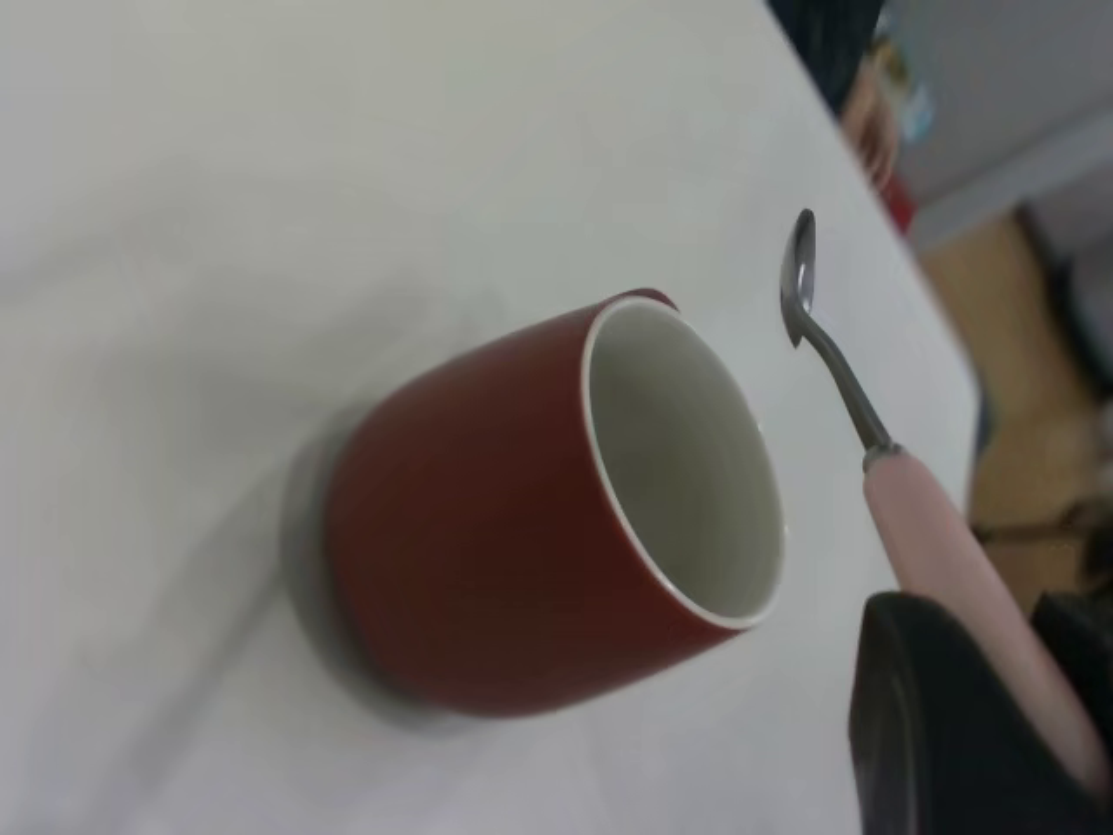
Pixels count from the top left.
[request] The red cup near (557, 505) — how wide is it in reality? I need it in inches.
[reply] 4.5 inches
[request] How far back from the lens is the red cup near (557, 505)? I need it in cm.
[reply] 21.7 centimeters
